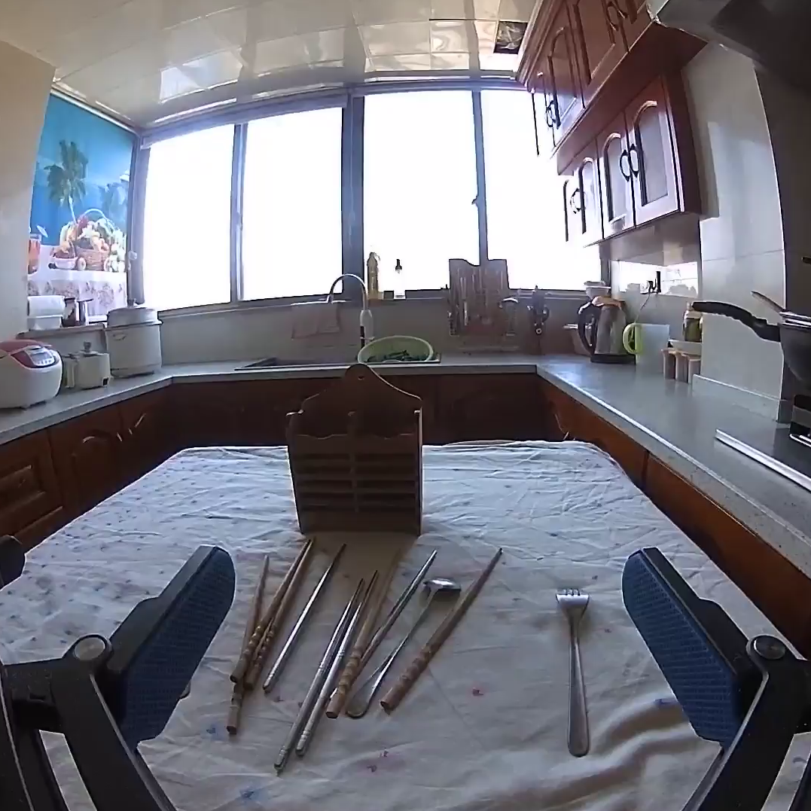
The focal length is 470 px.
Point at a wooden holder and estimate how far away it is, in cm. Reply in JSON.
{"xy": [356, 436], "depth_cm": 49.1}
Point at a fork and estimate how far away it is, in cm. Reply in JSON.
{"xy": [574, 599], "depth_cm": 35.2}
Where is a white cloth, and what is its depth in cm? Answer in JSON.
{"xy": [469, 779], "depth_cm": 19.8}
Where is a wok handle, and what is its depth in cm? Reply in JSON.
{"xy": [762, 327], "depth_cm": 62.0}
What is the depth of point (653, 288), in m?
1.734
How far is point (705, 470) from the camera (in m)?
0.510
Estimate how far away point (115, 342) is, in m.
1.643
